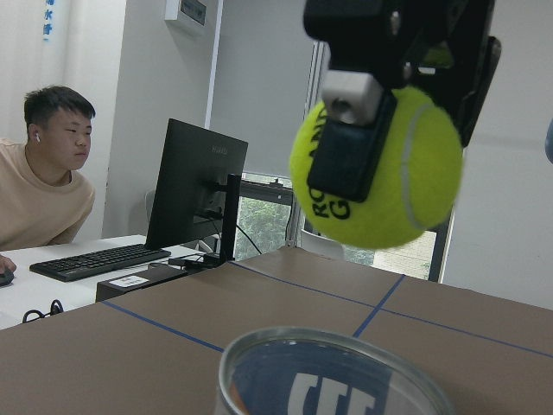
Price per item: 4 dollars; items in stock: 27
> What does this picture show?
A gripper holds a bright ball over a brown tabletop in a room where a person is working at a computer.
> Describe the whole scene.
A robot gripper holds a yellow-green ball above a brown surface marked with blue lines, with the round top of a container in the foreground. On the left, a person in a light peach top sits at a white desk with a black keyboard and a dark monitor. Behind them are pale walls and a window with a grey blind.
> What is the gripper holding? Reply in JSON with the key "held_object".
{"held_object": "tennis ball"}
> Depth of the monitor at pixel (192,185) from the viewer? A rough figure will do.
1071 mm
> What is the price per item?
The price per item is 4 dollars.
